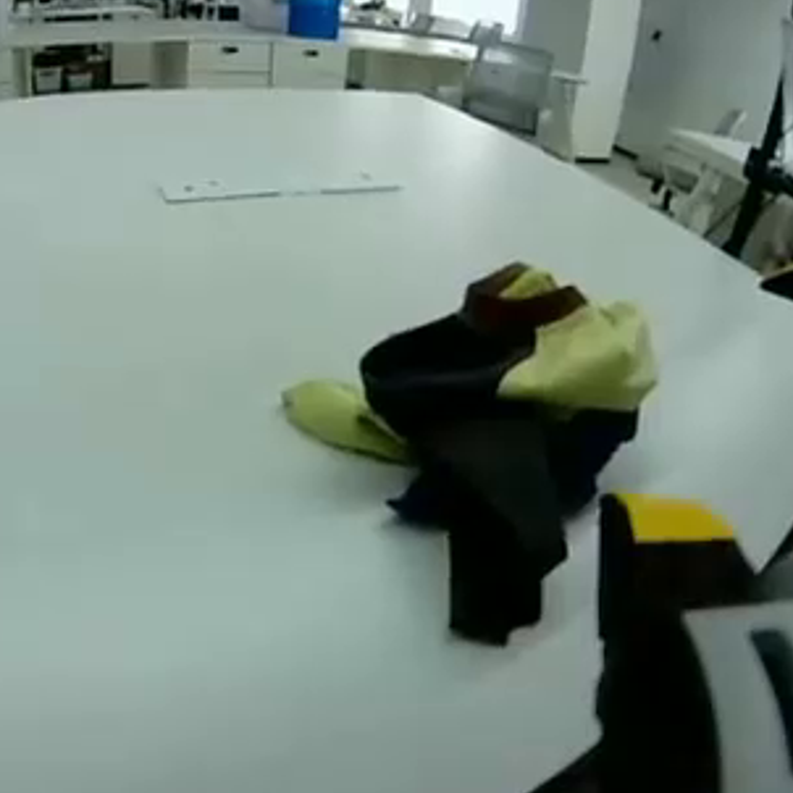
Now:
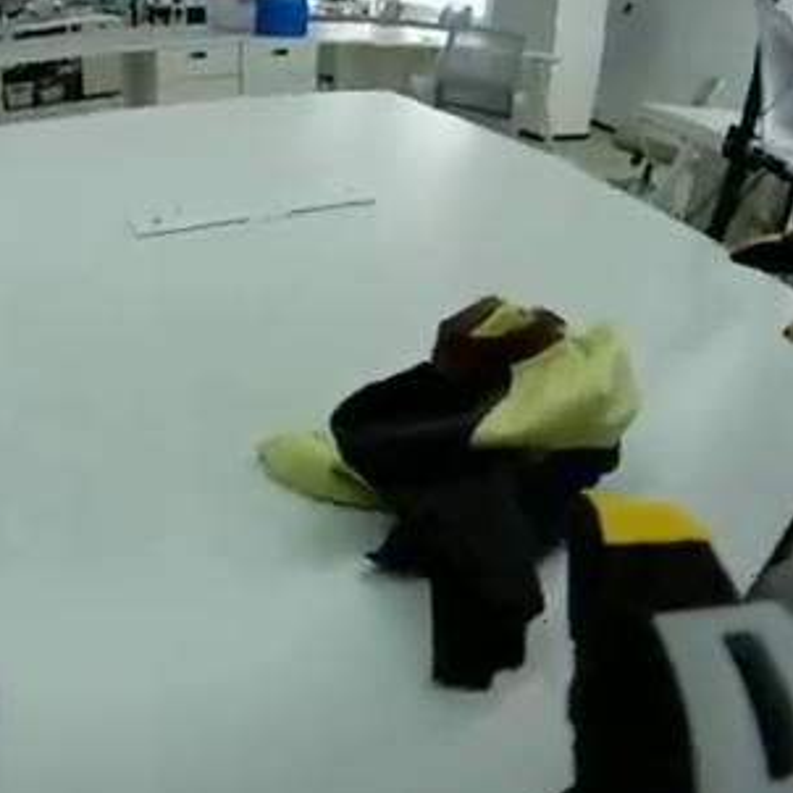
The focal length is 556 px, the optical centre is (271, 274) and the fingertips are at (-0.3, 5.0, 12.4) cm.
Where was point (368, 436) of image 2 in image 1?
[397, 383]
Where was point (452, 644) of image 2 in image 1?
[470, 595]
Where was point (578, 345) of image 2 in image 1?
[603, 313]
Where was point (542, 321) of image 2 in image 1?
[567, 290]
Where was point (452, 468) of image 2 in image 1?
[479, 419]
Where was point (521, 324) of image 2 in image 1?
[547, 289]
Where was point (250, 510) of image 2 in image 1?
[270, 458]
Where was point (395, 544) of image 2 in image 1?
[416, 495]
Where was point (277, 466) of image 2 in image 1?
[301, 413]
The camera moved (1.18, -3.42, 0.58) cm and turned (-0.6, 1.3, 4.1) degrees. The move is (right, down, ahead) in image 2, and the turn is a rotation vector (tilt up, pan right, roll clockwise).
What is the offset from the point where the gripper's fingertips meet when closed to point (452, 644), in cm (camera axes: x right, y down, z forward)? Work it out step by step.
Same point in image 1: (470, 595)
Lens distortion: too large to triangulate
Estimated depth ≈ 20.4 cm
Right of the camera ≈ 8.4 cm
Down from the camera ≈ 17.1 cm
Offset = (right, down, depth) - fingertips = (8.4, 17.1, 20.4) - (-0.3, 5.0, 12.4) = (8.7, 12.1, 8.0) cm
Would closing now pinch that exact spot? no
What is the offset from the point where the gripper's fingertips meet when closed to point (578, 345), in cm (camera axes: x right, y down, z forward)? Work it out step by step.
Same point in image 1: (603, 313)
Lens distortion: too large to triangulate
Estimated depth ≈ 27.9 cm
Right of the camera ≈ 17.5 cm
Down from the camera ≈ 4.0 cm
Offset = (right, down, depth) - fingertips = (17.5, 4.0, 27.9) - (-0.3, 5.0, 12.4) = (17.8, -1.0, 15.5) cm
Would closing now pinch that exact spot? no
